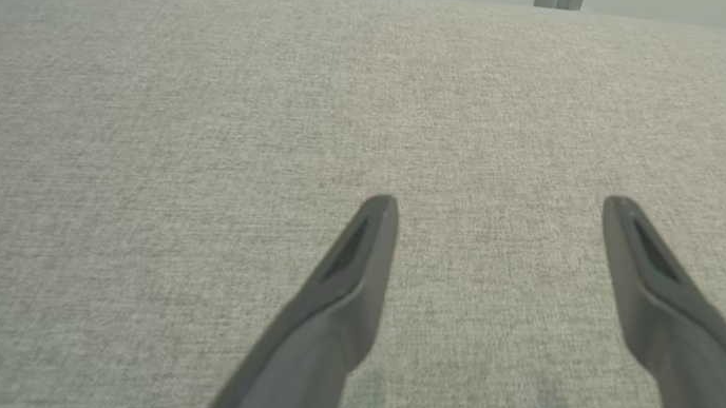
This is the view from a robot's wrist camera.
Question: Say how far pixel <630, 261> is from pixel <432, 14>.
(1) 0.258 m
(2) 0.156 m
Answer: 1

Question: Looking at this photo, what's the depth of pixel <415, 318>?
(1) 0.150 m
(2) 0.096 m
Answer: 1

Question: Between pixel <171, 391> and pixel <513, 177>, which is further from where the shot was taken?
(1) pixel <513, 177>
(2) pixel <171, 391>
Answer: 1

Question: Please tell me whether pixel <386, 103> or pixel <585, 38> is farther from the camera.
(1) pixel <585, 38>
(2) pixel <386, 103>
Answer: 1

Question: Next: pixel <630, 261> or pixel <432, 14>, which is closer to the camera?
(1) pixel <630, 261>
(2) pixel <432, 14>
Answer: 1

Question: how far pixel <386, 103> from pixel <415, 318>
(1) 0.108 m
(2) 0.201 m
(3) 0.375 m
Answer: 1

